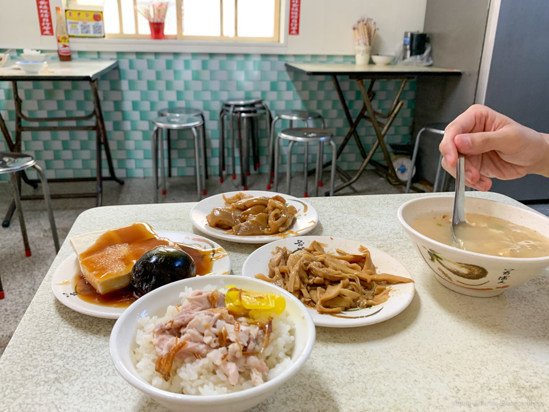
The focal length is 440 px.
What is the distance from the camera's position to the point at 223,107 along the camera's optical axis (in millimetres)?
3705

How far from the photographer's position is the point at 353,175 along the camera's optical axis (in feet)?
13.8

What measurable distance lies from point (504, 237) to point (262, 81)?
3291 millimetres

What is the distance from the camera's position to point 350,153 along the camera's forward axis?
4.30 meters

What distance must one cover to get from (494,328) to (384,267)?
0.74ft

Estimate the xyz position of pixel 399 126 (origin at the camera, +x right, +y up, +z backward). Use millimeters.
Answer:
(1221, 776, -4285)

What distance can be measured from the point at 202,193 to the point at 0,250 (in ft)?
4.75

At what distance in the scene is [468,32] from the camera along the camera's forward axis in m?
3.30

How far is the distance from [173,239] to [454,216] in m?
0.61

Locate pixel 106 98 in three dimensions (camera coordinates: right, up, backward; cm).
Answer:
(-143, 92, -374)

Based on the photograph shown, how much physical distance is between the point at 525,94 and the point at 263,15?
224 centimetres

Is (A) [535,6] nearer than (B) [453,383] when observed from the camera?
No

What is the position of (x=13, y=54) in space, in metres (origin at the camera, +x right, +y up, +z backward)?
(-2.11, 1.23, -3.55)

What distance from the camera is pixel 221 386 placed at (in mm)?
518

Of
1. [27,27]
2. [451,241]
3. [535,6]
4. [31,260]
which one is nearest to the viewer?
[451,241]

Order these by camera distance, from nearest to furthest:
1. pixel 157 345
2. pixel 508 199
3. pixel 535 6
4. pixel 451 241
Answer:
pixel 157 345
pixel 451 241
pixel 508 199
pixel 535 6

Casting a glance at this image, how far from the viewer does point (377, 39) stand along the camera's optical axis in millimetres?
3965

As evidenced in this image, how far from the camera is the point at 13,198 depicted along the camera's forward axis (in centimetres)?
331

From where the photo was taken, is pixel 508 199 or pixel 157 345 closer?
pixel 157 345

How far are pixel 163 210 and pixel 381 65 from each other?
3.09m

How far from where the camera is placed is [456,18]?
3.45 m

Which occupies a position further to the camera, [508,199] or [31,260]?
[31,260]

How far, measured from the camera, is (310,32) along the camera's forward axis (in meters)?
3.83
